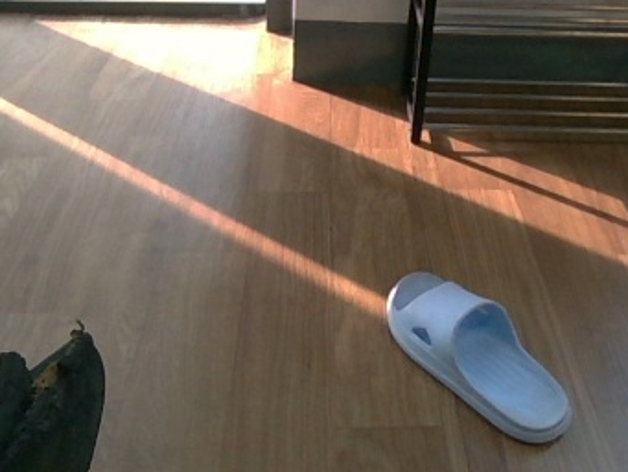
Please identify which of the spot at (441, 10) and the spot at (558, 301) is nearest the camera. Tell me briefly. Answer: That's the spot at (558, 301).
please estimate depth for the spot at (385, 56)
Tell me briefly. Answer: I'd say 128.3 cm.
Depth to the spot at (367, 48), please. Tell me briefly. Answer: Approximately 127.8 cm.
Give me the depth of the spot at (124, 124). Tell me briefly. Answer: Its depth is about 118.6 cm.
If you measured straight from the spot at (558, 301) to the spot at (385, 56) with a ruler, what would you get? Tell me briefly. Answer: I'd say 61.0 cm.
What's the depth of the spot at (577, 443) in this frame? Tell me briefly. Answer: Its depth is about 69.2 cm.
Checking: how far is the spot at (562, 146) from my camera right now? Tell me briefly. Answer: The spot at (562, 146) sits about 112.2 cm away.
